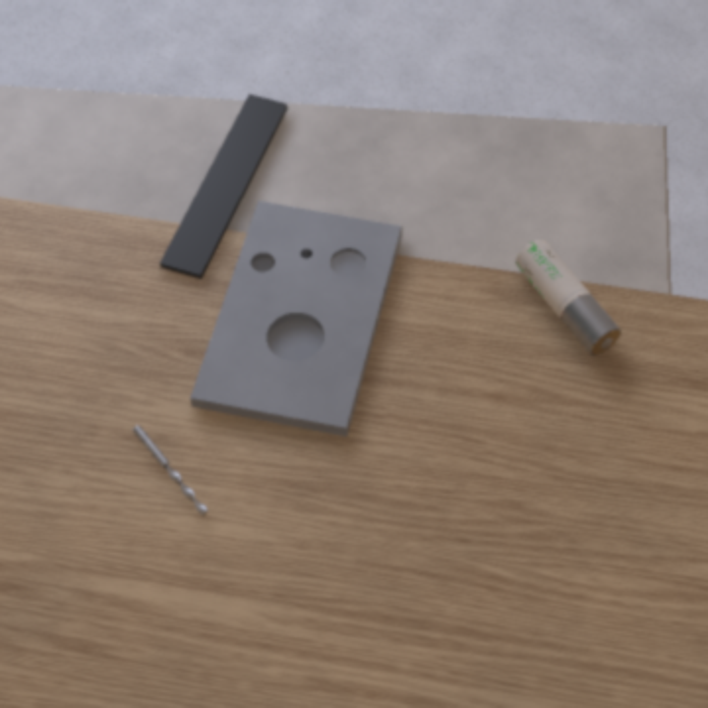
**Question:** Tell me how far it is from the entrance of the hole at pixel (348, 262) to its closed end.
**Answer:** 0.3 cm.

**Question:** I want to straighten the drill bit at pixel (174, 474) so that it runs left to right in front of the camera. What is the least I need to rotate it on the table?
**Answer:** 52°.

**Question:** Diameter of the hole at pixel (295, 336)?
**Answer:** 3.1 cm.

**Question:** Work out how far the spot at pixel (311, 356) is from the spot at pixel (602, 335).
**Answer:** 15.5 cm.

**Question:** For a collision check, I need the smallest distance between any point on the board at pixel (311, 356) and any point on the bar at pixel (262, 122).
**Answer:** 1.2 cm.

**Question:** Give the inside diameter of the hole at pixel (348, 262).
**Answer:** 2.0 cm.

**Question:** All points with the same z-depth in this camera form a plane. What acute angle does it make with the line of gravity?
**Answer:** 58°.

